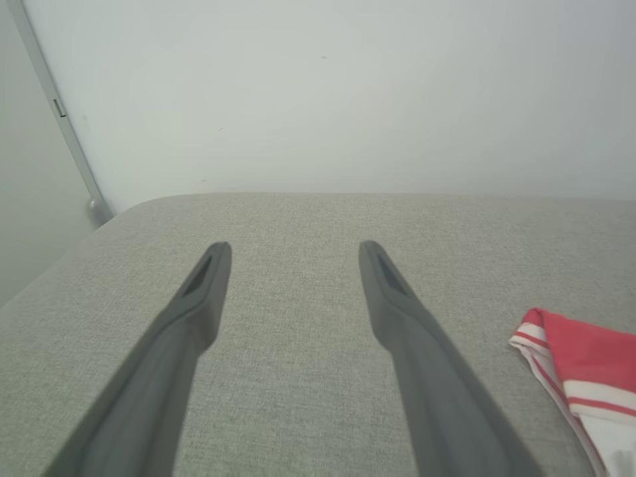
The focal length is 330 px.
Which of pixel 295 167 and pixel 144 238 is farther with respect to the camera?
pixel 295 167

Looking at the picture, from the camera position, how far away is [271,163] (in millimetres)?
662

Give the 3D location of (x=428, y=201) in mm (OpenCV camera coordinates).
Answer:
(144, -49, 421)

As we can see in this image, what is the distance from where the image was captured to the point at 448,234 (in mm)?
341

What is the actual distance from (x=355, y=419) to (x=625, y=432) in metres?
0.139

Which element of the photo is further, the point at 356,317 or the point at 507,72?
the point at 507,72

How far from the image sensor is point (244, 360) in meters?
0.227

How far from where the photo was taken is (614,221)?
0.350 m

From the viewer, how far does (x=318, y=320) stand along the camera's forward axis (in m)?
0.252

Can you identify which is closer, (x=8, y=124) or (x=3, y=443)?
(x=3, y=443)

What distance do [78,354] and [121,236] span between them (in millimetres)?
186

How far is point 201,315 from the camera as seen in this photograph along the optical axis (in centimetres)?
8.0

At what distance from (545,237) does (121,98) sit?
2.456ft

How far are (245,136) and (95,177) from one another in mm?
411

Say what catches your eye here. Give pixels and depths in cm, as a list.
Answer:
- garment (600, 358): 19.3 cm

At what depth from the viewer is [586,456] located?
170 millimetres

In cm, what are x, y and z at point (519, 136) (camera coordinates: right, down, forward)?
(35.1, -17.8, 56.0)

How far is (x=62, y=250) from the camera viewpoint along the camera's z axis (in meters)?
0.676
